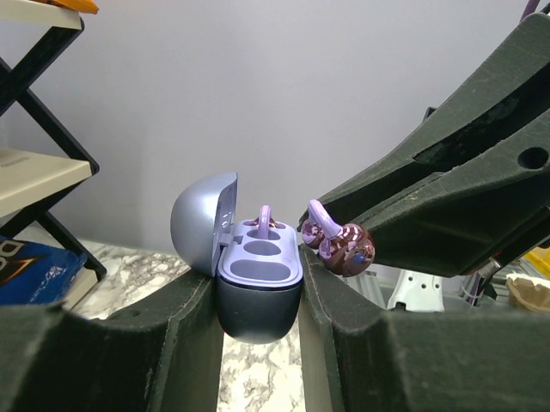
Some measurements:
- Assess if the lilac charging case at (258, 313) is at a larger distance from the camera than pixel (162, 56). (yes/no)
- no
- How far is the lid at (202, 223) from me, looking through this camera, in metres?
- 0.108 metres
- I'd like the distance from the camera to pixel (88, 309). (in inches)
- 21.6 inches
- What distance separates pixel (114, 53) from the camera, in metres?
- 0.608 metres
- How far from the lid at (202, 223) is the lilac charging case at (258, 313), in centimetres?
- 3.4 centimetres
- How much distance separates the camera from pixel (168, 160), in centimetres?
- 69.1 centimetres
